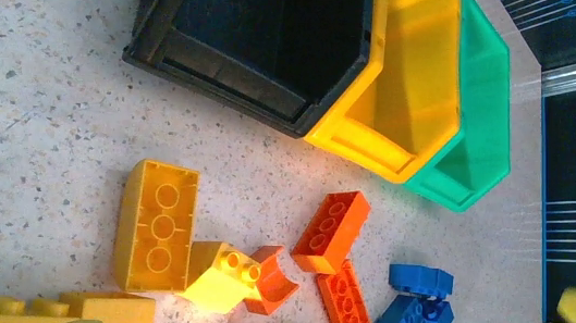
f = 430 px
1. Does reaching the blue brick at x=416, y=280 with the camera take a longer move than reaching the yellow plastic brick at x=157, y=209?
yes
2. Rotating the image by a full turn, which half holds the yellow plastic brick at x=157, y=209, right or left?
left
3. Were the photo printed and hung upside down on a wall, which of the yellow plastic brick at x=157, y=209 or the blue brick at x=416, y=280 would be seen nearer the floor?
the yellow plastic brick
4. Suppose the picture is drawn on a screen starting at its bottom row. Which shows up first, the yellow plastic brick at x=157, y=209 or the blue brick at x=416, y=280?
the blue brick
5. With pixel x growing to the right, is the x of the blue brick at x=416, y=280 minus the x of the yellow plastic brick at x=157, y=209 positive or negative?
positive
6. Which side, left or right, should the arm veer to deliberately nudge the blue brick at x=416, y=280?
right
